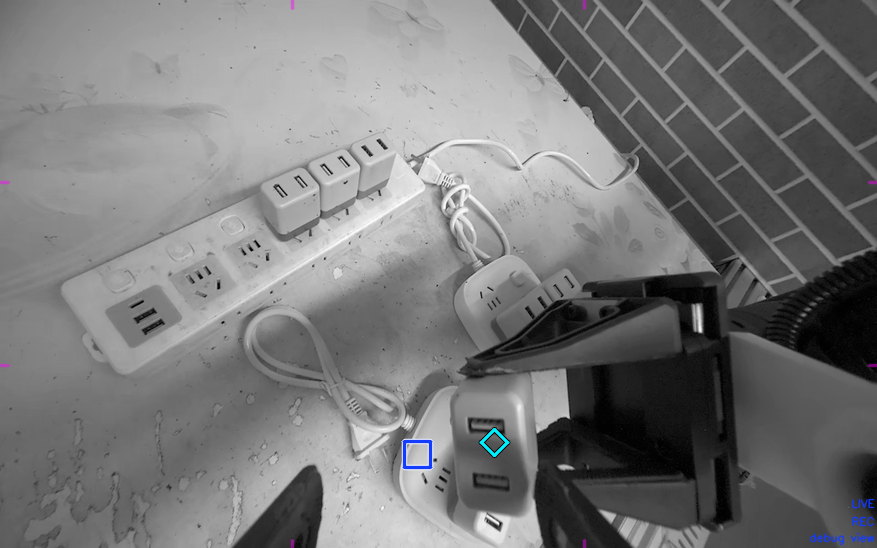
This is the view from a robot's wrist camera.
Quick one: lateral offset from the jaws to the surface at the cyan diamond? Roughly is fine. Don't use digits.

right by one inch

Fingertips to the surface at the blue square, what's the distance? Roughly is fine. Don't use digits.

seven inches

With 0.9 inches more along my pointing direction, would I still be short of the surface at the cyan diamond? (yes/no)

no

